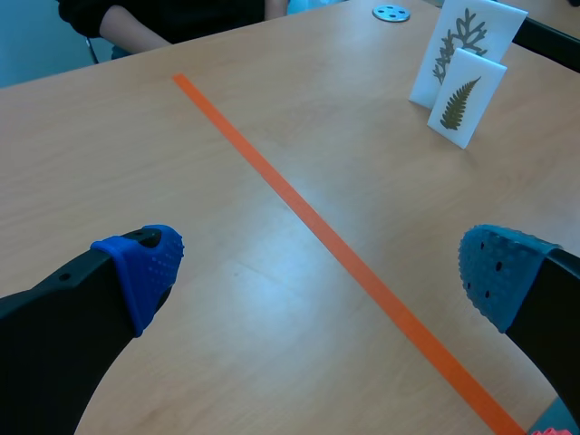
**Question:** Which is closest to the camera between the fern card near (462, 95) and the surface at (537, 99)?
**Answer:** the fern card near (462, 95)

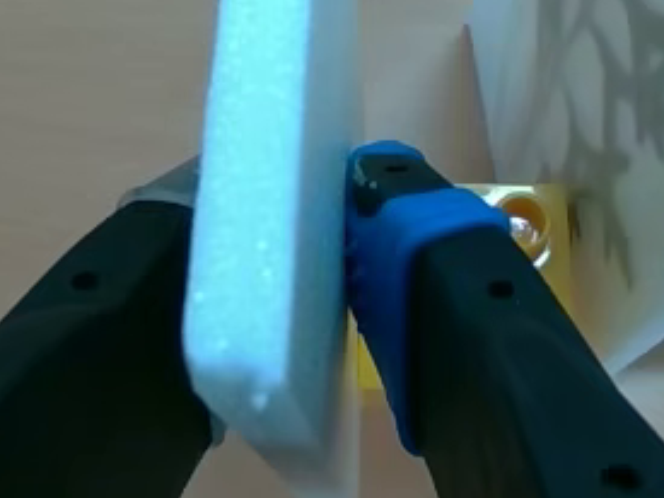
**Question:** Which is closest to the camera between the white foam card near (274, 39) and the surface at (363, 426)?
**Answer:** the white foam card near (274, 39)

